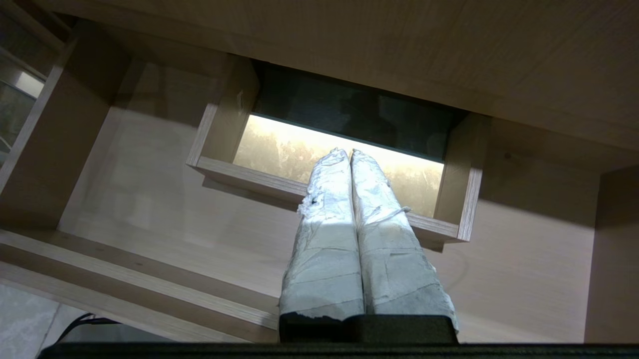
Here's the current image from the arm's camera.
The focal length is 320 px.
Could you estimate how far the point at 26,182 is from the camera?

52cm

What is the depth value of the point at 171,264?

58cm

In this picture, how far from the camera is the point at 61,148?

56cm

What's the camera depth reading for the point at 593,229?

56cm

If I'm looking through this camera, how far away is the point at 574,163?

57cm

